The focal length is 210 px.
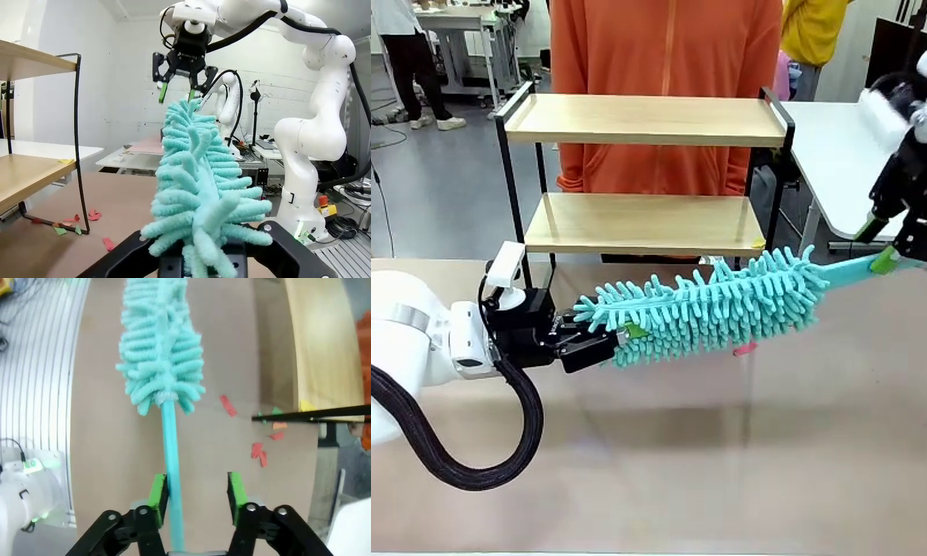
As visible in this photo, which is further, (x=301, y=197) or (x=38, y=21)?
(x=38, y=21)

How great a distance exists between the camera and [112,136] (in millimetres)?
3253

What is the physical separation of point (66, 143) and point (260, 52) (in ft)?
10.37

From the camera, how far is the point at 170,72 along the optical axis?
0.36 metres

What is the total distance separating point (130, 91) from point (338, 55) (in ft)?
10.12

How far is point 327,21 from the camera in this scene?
2211mm

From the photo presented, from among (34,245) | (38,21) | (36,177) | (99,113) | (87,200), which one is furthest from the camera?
(99,113)

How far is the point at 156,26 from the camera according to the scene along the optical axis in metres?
2.95

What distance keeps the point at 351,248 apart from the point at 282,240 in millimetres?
692

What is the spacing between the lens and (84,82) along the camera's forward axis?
229.2cm

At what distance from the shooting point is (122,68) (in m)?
3.05

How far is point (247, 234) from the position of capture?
3.59 inches

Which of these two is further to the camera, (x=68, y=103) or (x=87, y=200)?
(x=68, y=103)

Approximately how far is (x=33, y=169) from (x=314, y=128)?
647 mm

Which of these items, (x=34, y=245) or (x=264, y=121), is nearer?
(x=34, y=245)

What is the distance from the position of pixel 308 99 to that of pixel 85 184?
12.316ft

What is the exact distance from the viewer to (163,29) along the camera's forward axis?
2973 millimetres

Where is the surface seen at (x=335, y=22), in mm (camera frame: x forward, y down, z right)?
(2147, -1901, 2179)

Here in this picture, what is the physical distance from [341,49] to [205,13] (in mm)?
442

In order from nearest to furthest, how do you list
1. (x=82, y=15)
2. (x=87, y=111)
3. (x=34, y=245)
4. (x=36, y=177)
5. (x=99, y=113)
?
(x=36, y=177) < (x=34, y=245) < (x=82, y=15) < (x=87, y=111) < (x=99, y=113)

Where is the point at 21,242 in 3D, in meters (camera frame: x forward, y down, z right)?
(0.301, 0.193, -0.349)

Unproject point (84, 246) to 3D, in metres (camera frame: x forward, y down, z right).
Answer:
(0.345, 0.190, -0.207)

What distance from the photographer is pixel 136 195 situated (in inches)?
23.88
